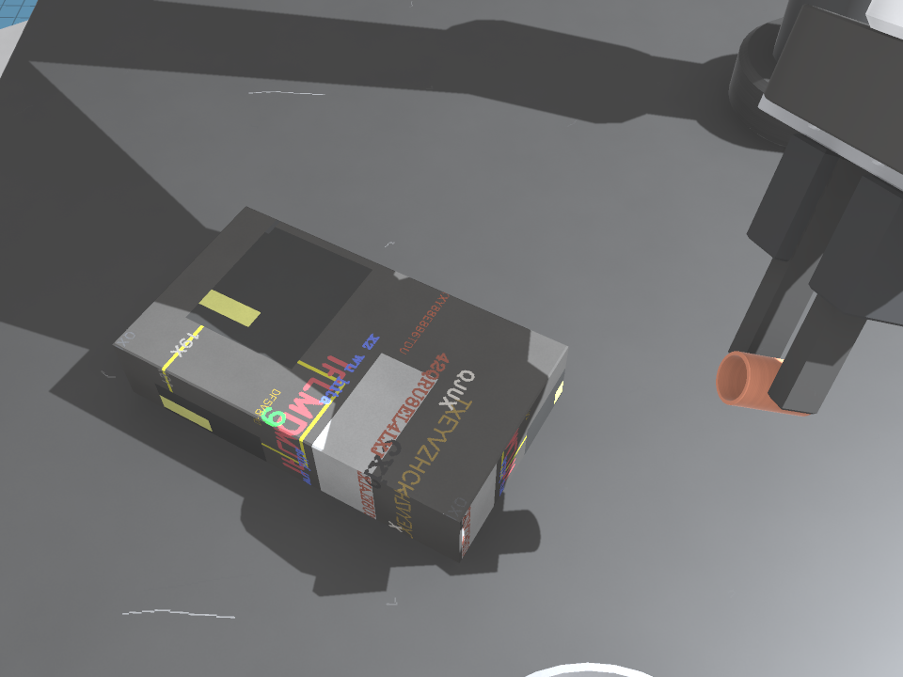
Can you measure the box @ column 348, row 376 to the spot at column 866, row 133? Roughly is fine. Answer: Looks like 0.23 metres.
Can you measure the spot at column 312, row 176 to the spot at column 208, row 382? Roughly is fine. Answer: Looks like 0.17 metres.
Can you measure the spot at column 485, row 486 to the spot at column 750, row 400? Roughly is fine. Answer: Looks like 0.12 metres.
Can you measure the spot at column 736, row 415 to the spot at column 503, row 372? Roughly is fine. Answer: Looks like 0.12 metres.
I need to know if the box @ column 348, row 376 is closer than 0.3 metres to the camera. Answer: nope
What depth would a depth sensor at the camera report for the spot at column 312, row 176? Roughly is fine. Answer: It's roughly 0.56 metres from the lens.
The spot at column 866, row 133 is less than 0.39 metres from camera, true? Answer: yep
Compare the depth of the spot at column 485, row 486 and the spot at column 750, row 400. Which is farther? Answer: That's the spot at column 485, row 486.
